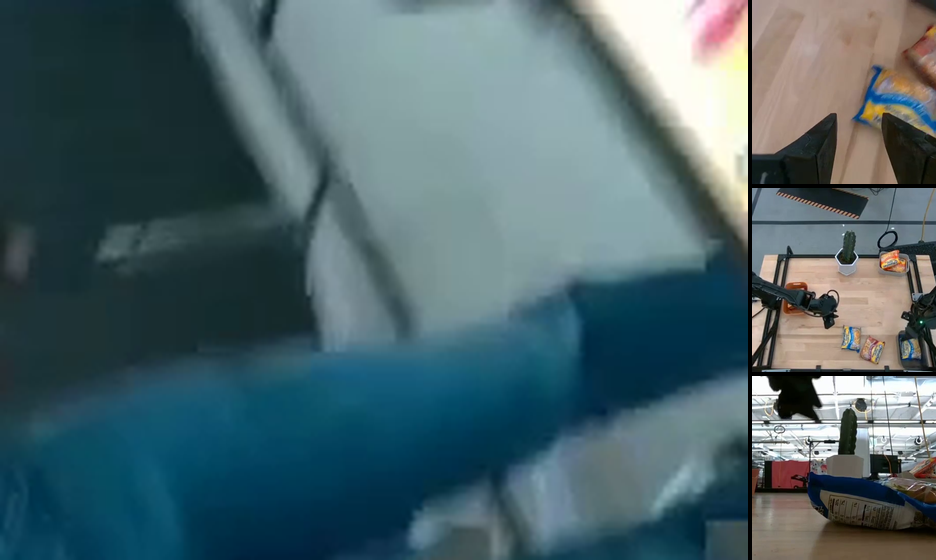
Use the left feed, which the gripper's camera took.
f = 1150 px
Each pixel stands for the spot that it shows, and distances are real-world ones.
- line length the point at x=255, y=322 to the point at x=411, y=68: 0.87 m
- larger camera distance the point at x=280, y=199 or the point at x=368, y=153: the point at x=280, y=199
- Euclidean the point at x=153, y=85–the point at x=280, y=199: 0.44 m
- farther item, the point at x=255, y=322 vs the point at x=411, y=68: the point at x=255, y=322
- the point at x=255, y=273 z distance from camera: 2.87 m
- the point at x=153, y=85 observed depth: 3.04 m
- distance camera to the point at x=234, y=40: 3.03 m
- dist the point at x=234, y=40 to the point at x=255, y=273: 0.62 m
